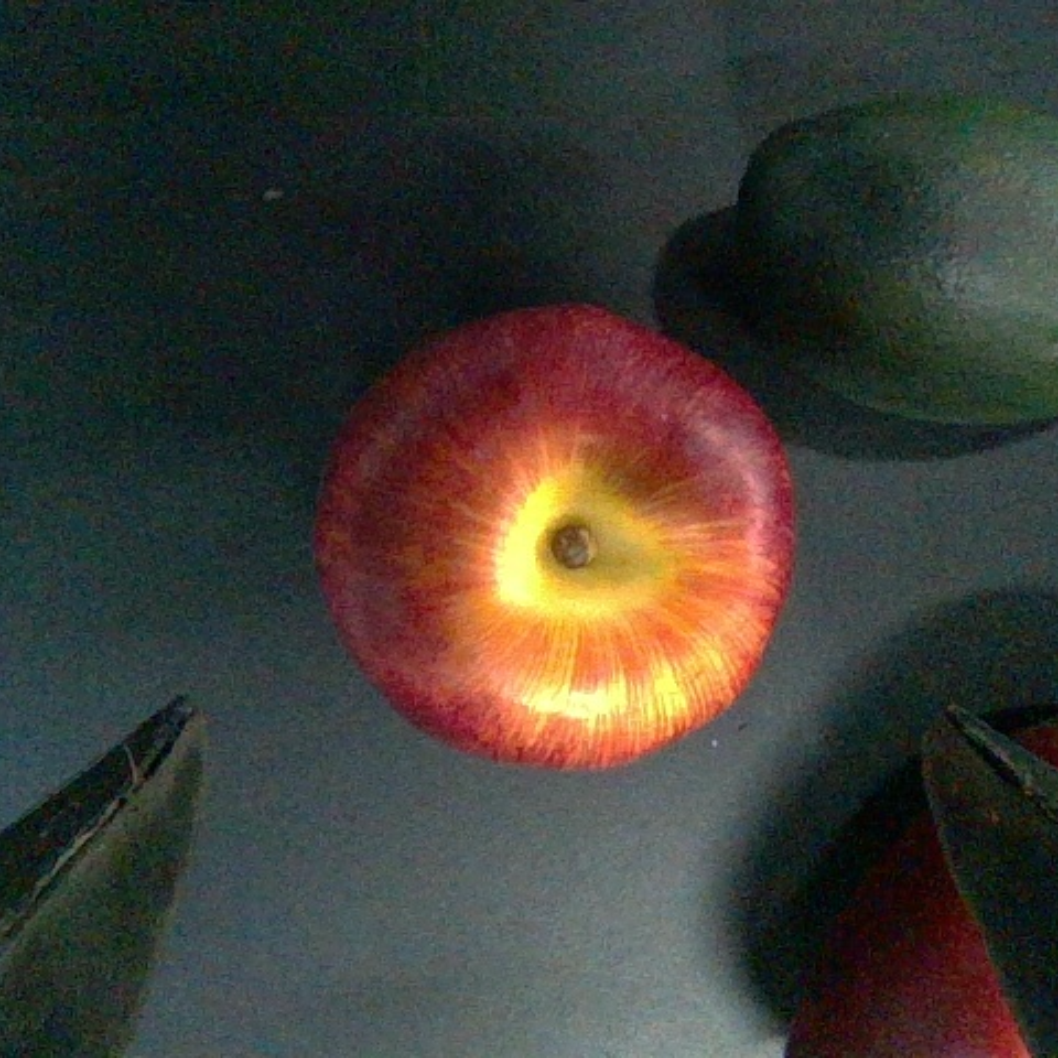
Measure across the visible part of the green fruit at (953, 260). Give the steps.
Physical size ≈ 5.9 cm
Opposite edges: (953, 98), (953, 424)
Size in pixels = 424 - 98 = 326 px
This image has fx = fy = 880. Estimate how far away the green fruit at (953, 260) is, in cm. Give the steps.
Depth = focal length * physical size / size in pixels = 880 * 5.9 / 326 = 15.9 cm
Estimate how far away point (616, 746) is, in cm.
13.4
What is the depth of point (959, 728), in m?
0.094
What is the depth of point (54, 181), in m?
0.195
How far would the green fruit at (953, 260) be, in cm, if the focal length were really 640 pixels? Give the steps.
Depth = focal length * physical size / size in pixels = 640 * 5.9 / 326 = 11.6 cm
